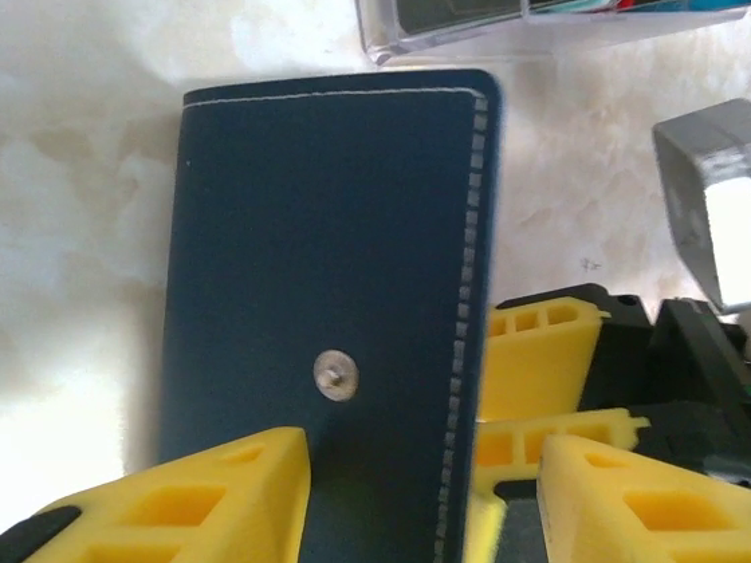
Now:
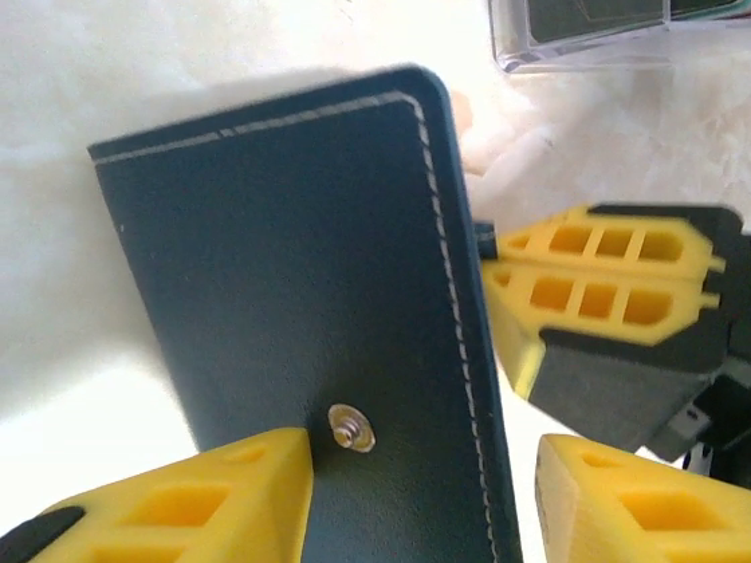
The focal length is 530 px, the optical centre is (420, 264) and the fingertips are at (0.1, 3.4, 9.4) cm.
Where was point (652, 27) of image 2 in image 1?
[511, 20]
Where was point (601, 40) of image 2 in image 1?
[468, 33]
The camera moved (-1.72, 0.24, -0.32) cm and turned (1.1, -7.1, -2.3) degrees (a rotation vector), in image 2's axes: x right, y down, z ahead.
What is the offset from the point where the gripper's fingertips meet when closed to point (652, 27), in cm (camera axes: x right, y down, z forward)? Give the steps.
Same point in image 1: (511, 20)
Lens distortion: small
Corrected for the turn = (511, 20) rotated by (-1.1, 7.1, 2.3) degrees = (589, 30)
Parallax in x = 589 - 652 = -63 px
Pixels from centre = 589 - 420 = 169 px
Depth = (focal length * move right - pixels from centre * move ahead) / parallax = (530 * (-1.72) - 169 * (-0.32)) / (-63) = (-911.6 - (-54.08)) / (-63) = -857.52 / (-63) = 13.6 cm
Right of the camera = (x - centre x) * depth / focal length = (652 - 420) * 13.6 / 530 = 6.0 cm
Down from the camera = (y - centre y) * depth / focal length = (27 - 264) * 13.6 / 530 = -6.1 cm
From the fingertips = (right, down, depth) - fingertips = (6.0, -6.1, 13.6) - (0.1, 3.4, 9.4) = (5.9, -9.5, 4.2) cm
Between the fingers? no
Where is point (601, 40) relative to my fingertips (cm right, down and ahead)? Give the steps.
Same point in image 1: (468, 33)
Lens distortion: small
Corrected for the turn = (468, 33) rotated by (-1.1, 7.1, 2.3) degrees = (544, 44)
Parallax in x = 544 - 601 = -57 px
Pixels from centre = 544 - 420 = 124 px
Depth = (focal length * move right - pixels from centre * move ahead) / parallax = (530 * (-1.72) - 124 * (-0.32)) / (-57) = (-911.6 - (-39.68)) / (-57) = -871.92 / (-57) = 15.3 cm
Right of the camera = (x - centre x) * depth / focal length = (601 - 420) * 15.3 / 530 = 5.2 cm
Down from the camera = (y - centre y) * depth / focal length = (40 - 264) * 15.3 / 530 = -6.5 cm
From the fingertips = (right, down, depth) - fingertips = (5.2, -6.5, 15.3) - (0.1, 3.4, 9.4) = (5.1, -9.9, 5.9) cm
Between the fingers? no
